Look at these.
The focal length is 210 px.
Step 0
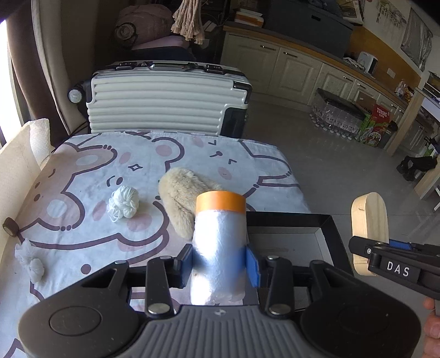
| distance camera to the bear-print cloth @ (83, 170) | 17.4 in |
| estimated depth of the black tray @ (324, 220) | 15.7 in |
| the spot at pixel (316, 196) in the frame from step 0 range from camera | 31.5 in |
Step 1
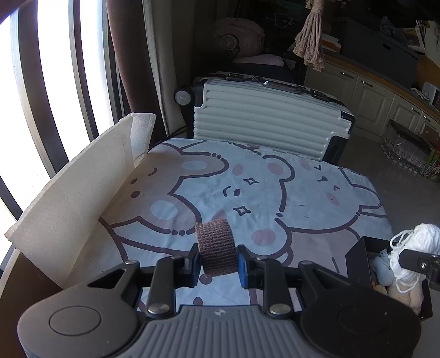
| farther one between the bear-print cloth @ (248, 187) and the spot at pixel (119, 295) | The bear-print cloth @ (248, 187) |
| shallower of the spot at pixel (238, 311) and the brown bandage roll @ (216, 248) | The spot at pixel (238, 311) |
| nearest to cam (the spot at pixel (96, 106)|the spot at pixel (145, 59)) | The spot at pixel (145, 59) |
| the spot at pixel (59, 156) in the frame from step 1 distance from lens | 13.8 in |
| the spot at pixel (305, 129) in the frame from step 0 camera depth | 48.5 in |
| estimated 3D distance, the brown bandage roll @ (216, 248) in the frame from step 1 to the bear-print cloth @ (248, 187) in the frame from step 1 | 14.6 in |
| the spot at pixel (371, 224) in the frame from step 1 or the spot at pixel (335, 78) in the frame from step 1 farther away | The spot at pixel (335, 78) in the frame from step 1 |
